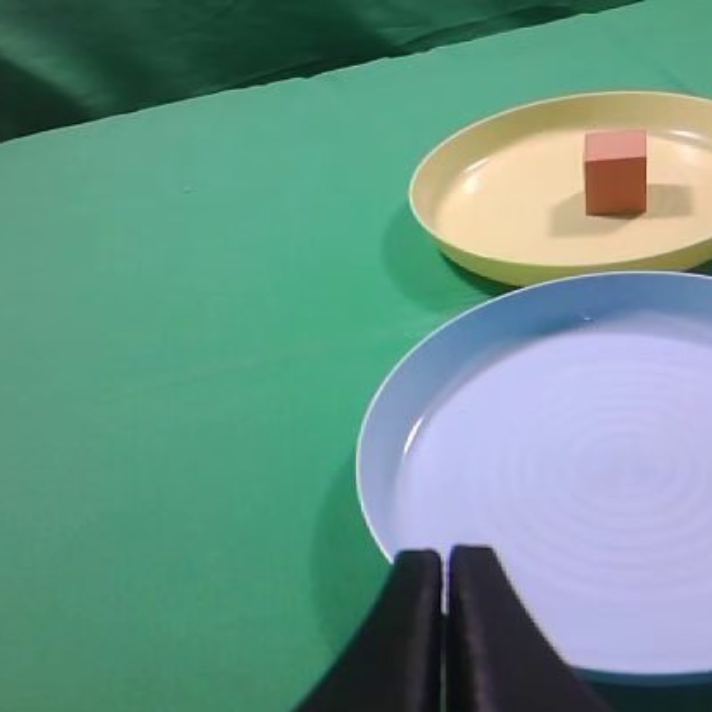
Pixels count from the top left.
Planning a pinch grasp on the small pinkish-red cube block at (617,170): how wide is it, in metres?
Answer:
0.031 metres
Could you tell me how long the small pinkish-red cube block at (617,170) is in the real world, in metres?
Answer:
0.047 metres
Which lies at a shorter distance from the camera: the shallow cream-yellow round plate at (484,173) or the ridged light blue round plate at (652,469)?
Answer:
the ridged light blue round plate
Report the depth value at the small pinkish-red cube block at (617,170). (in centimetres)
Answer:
45.0 centimetres
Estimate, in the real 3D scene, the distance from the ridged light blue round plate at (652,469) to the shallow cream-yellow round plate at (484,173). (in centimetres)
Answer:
26.0 centimetres
